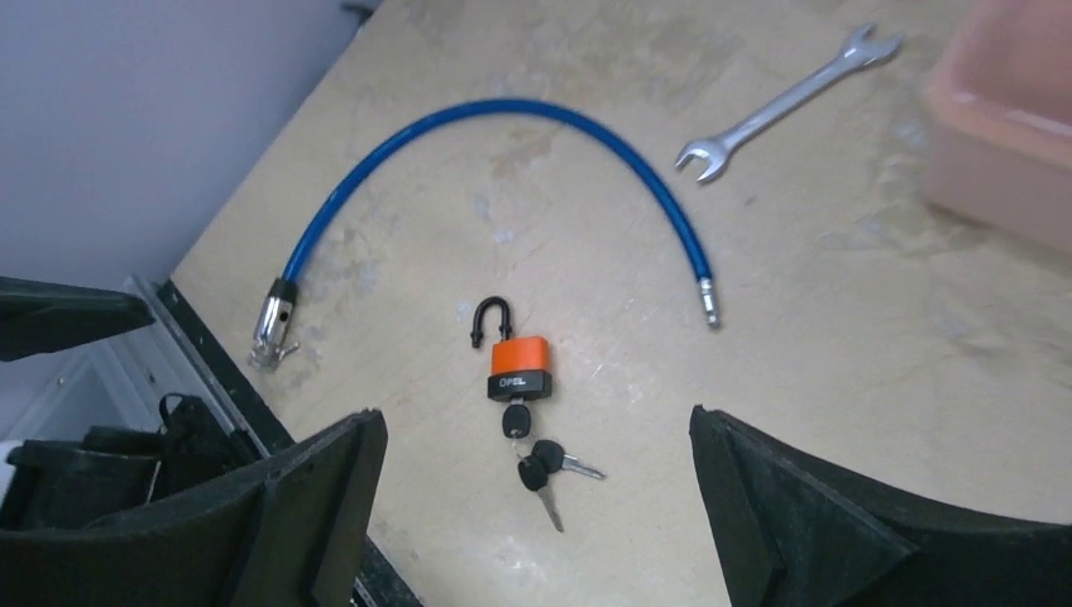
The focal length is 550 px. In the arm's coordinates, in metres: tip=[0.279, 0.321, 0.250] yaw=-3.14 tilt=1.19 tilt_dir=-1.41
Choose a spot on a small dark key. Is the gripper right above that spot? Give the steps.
Small dark key: pixel (515, 416)
Where the gripper would land: (675, 465)
Offset right in the image ≈ -0.105 m
Offset up in the image ≈ 0.034 m
Image right, in the arm's axes = (cos(yaw), sin(yaw)) = (cos(-3.14), sin(-3.14)) = (-1.000, -0.002)
Image up, in the arm's axes = (-sin(yaw), cos(yaw)) = (0.002, -1.000)
Move = offset right * image right + offset up * image up = -0.105 * (-1.000, -0.002) + 0.034 * (0.002, -1.000) = (0.105, -0.034) m
Target = tip + move = (0.279, 0.321) + (0.105, -0.034) = (0.384, 0.287) m
Distance to move = sqrt(0.105^2 + (-0.034)^2) = 0.110 m
Lined up (within 0.02 m)? 0.110 >= 0.02, so no
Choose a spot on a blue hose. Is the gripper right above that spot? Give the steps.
Blue hose: pixel (493, 106)
Where the gripper would land: (675, 465)
Offset right in the image ≈ -0.136 m
Offset up in the image ≈ 0.313 m
Image right, in the arm's axes = (cos(yaw), sin(yaw)) = (cos(-3.14), sin(-3.14)) = (-1.000, -0.002)
Image up, in the arm's axes = (-sin(yaw), cos(yaw)) = (0.002, -1.000)
Move = offset right * image right + offset up * image up = -0.136 * (-1.000, -0.002) + 0.313 * (0.002, -1.000) = (0.137, -0.313) m
Target = tip + move = (0.279, 0.321) + (0.137, -0.313) = (0.416, 0.008) m
Distance to move = sqrt(0.137^2 + (-0.313)^2) = 0.342 m
Lined up (within 0.02 m)? 0.342 >= 0.02, so no
